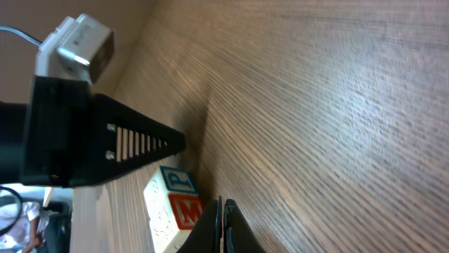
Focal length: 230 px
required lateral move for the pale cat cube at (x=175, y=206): Left
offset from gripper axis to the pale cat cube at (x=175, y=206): 32mm left / 44mm down
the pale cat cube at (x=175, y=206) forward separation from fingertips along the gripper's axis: 47mm
